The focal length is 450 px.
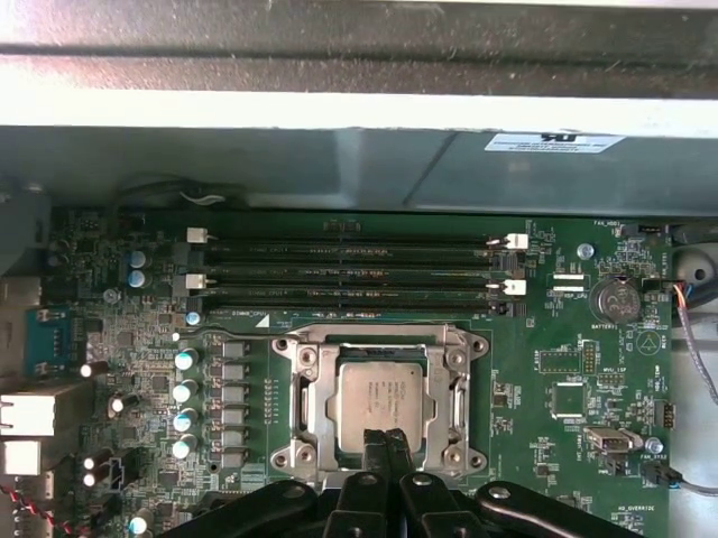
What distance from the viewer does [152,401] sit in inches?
8.30

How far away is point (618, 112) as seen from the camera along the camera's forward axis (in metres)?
0.066

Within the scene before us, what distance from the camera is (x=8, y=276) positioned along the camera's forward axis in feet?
0.608

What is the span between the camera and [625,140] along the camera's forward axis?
0.343ft

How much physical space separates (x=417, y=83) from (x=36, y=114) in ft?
0.183

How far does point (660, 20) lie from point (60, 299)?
23.0 centimetres

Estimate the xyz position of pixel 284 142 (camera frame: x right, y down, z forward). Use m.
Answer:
(-0.022, -0.038, 0.127)

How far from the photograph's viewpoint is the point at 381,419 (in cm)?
20.4

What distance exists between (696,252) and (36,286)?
1.045 feet

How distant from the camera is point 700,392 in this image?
0.757 feet

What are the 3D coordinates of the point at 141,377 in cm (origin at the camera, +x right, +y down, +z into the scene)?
(-10.4, 4.9, 21.1)

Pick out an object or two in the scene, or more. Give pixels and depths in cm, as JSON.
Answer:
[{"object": "silver cpu cover", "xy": [305, 382], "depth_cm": 20.8}, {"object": "green motherboard", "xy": [562, 371], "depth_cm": 21.5}]

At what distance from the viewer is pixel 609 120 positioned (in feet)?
0.218

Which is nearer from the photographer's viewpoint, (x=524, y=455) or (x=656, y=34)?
(x=656, y=34)

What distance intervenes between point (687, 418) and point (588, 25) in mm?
244

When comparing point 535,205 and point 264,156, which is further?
point 535,205

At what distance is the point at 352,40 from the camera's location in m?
0.063

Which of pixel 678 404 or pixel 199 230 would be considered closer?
pixel 199 230
